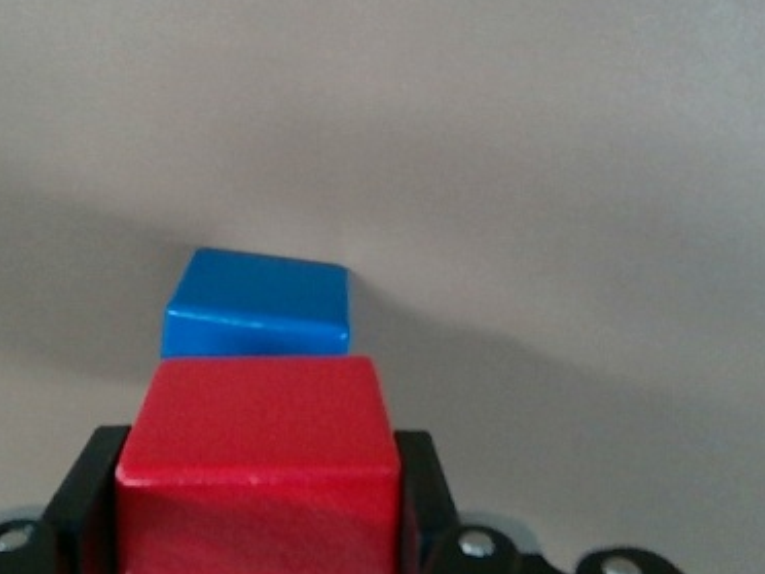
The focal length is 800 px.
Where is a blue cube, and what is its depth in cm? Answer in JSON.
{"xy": [258, 305], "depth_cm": 21.7}
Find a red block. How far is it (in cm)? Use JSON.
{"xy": [253, 478], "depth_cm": 13.9}
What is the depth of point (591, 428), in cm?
26.7
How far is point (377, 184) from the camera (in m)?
0.246
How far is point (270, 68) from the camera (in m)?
0.237
